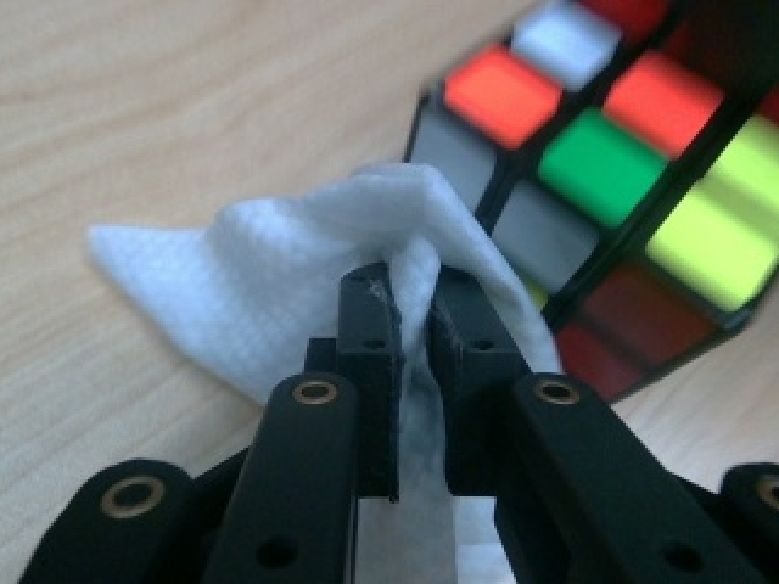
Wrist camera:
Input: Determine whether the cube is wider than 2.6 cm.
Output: nope
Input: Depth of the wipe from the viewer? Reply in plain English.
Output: The wipe sits about 9.7 cm away.
